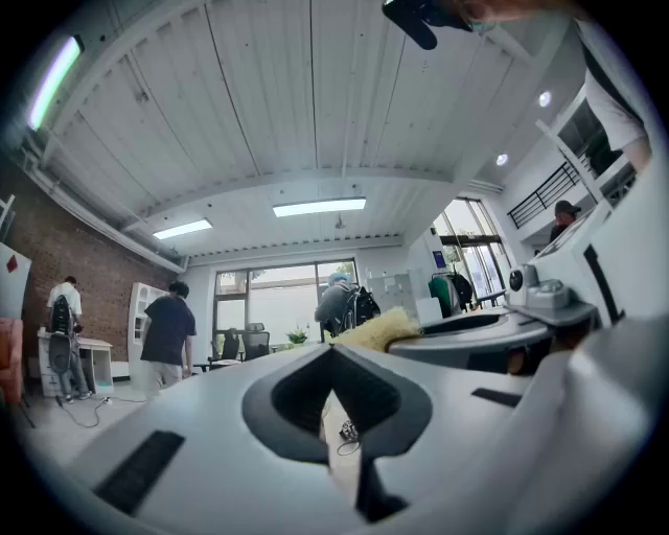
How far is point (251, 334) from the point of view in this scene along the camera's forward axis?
2683mm

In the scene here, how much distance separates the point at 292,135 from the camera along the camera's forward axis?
1.325 metres

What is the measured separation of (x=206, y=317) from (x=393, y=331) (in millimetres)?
4220

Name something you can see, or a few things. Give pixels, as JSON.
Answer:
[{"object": "scrubber", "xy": [377, 327]}]

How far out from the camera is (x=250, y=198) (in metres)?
2.046

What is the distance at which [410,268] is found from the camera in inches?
138.31

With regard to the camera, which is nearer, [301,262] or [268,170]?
[268,170]

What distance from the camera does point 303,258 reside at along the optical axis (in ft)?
11.747

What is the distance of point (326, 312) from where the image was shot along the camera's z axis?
1.341m

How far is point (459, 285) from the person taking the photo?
2.923m

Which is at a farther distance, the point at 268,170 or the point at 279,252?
the point at 279,252

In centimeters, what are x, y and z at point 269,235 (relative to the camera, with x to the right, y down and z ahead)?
(-127.1, -64.7, 306.2)

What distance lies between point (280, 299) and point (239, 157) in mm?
2914

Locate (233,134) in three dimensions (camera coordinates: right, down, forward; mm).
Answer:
(-991, -1352, 1157)

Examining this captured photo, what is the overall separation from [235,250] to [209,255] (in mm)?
770

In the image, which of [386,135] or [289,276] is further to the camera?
[289,276]

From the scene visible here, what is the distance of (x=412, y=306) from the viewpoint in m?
2.758

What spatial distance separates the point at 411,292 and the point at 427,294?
1.257ft
